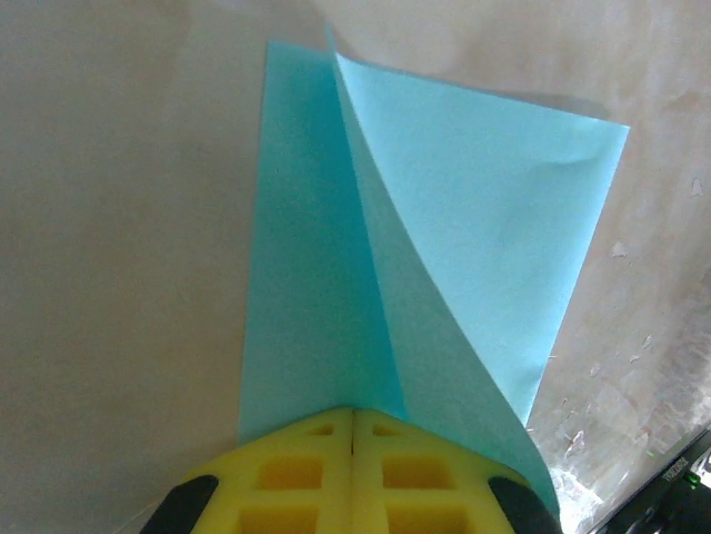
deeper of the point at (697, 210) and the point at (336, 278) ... the point at (697, 210)
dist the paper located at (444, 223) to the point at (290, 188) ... 36mm
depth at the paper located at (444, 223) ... 88mm
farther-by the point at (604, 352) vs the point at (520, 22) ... 90mm
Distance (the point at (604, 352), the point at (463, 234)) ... 116mm
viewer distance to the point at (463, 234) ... 92mm
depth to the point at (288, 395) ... 81mm
